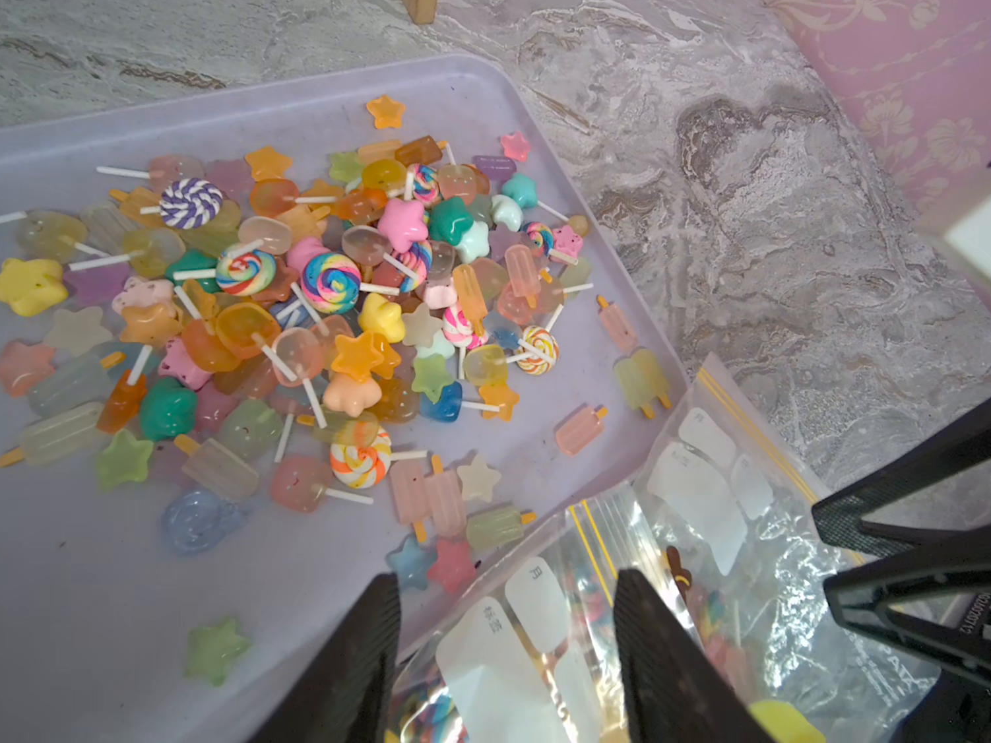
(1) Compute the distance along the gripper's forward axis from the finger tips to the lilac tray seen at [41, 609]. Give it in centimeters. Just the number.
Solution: 3.9
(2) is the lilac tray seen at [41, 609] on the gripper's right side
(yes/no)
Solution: No
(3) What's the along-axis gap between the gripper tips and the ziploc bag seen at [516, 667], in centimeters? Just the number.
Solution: 2.6
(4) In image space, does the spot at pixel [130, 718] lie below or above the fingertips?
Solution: Below
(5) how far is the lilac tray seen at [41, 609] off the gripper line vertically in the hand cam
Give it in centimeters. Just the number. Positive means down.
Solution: 6.5
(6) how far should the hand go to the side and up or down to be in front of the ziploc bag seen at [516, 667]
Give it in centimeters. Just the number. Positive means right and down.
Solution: (0.2, 7.4)
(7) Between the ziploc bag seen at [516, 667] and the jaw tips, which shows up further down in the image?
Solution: The ziploc bag seen at [516, 667]
